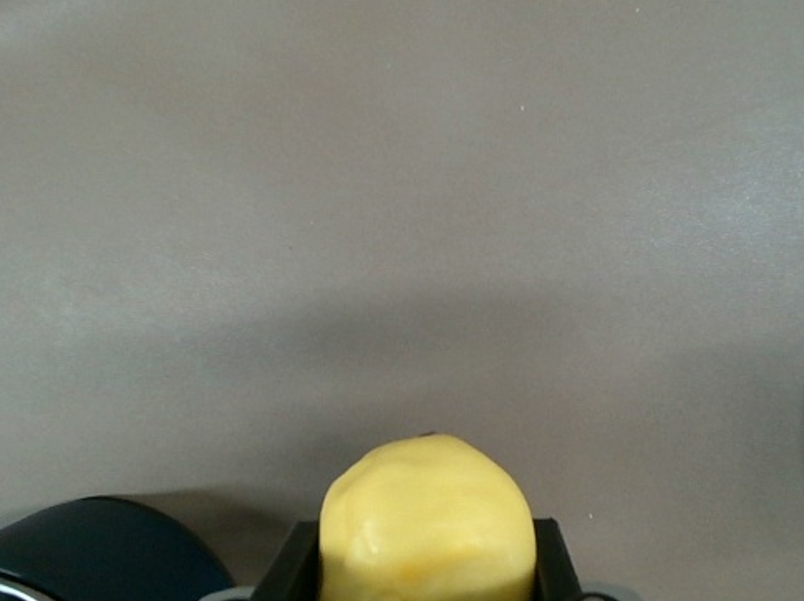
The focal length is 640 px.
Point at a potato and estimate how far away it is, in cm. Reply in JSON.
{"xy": [425, 522], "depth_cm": 12.6}
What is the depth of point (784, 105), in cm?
27.2
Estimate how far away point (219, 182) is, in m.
0.309
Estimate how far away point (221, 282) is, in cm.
31.2
